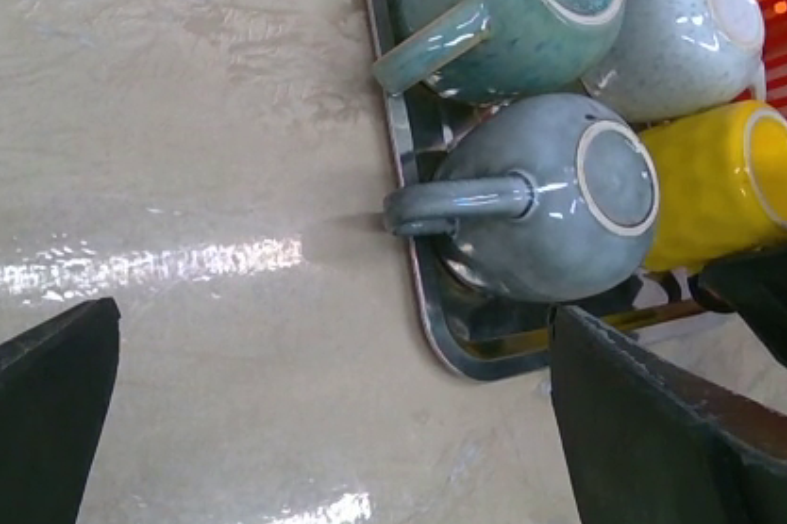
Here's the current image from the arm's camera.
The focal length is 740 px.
Question: If I exchange the positions of the handle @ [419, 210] and the white mug @ [684, 57], which way does the handle travel in this photo, left or right?
Answer: right

Question: If a laser pointer's dot moved from the glazed yellow mug @ [733, 170] to the handle on a screen displaying this picture, would it travel left or right?
Answer: left

Question: Is the glazed yellow mug @ [733, 170]'s pixel x-coordinate greater than half the image width?
Answer: yes

Question: Counting pixel rows from the top of the image, which of the handle or the white mug @ [684, 57] has the higher row index?
Answer: the handle

